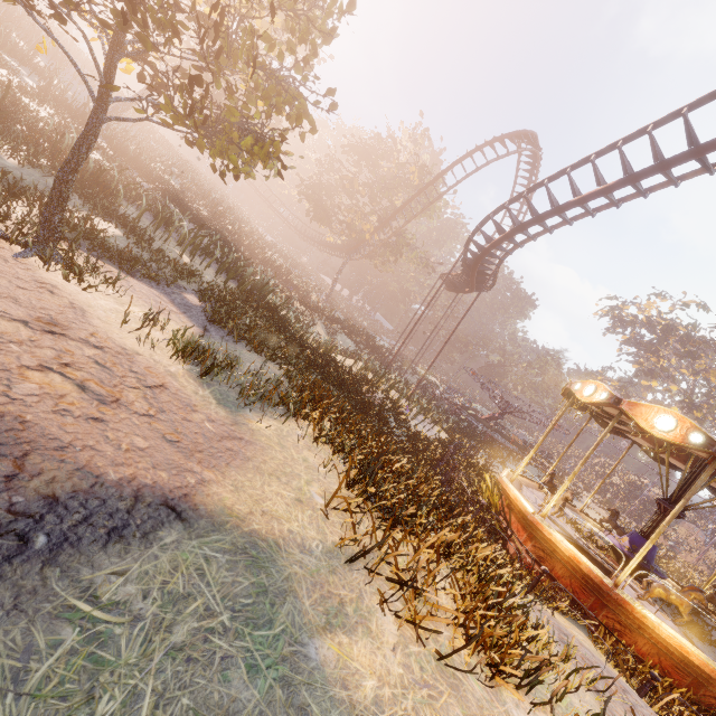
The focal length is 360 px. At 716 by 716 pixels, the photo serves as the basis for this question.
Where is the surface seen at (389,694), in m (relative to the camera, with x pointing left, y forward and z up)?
(-0.22, 2.45, -2.30)

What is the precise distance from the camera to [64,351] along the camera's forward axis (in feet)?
12.6

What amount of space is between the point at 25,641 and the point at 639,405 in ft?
34.3

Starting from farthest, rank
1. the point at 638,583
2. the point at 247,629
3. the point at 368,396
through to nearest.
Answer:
the point at 368,396, the point at 638,583, the point at 247,629

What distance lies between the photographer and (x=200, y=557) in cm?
256

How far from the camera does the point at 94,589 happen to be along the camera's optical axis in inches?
78.5

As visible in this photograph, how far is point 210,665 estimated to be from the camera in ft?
6.53

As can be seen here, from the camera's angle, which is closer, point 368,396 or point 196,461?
point 196,461

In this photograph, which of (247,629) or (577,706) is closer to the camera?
(247,629)

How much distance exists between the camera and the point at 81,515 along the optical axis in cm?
233

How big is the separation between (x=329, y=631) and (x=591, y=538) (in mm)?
10854

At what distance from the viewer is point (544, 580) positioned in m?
8.66

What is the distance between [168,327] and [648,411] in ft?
33.6

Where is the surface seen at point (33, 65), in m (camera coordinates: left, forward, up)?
(18.24, 20.09, 16.42)

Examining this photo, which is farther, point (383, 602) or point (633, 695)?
point (633, 695)

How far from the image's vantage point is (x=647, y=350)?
43969 mm

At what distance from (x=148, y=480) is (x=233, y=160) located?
192 inches

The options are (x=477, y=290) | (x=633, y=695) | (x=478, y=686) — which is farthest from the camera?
(x=477, y=290)

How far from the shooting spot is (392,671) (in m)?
2.62

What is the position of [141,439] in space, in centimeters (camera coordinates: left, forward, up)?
(200, 331, -75)

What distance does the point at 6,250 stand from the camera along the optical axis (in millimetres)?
5195

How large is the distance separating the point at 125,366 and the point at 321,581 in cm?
331

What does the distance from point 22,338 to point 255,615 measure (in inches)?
140
